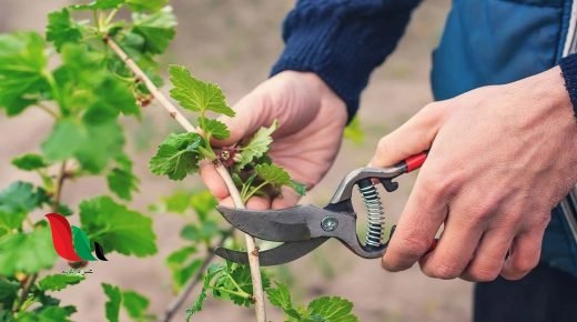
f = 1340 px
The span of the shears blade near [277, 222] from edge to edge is nineteen millimetres.
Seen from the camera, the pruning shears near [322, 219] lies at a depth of eight hundred fourteen millimetres.
